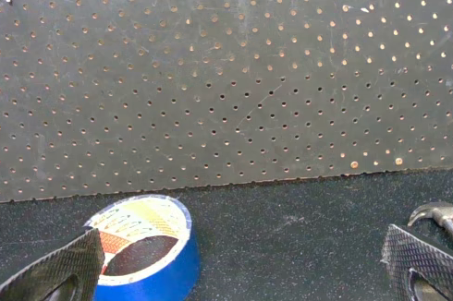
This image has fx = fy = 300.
approach-axis distance from the gripper tips to the small steel-headed hammer located at 444,217 = 13.7 cm
the small steel-headed hammer located at 444,217 offset from gripper (L/R) = Right by 18.0 cm
